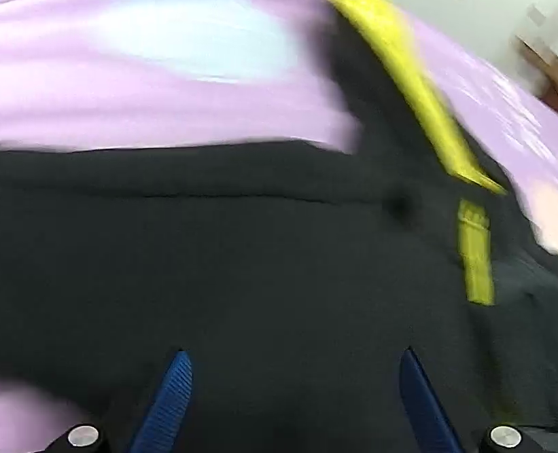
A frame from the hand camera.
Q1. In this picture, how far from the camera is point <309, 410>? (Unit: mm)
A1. Measured from the camera, point <309, 410> is 158 millimeters away.

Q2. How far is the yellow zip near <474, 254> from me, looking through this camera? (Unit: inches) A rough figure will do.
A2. The estimated depth of the yellow zip near <474, 254> from the camera is 10 inches.

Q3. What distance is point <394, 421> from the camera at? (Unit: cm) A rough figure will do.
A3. Point <394, 421> has a depth from the camera of 17 centimeters.

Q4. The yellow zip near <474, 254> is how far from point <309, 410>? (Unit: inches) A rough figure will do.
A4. The vector from point <309, 410> to the yellow zip near <474, 254> has a length of 6 inches.

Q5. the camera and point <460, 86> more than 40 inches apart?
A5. No.

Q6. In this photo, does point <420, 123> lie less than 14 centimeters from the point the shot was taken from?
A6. No.

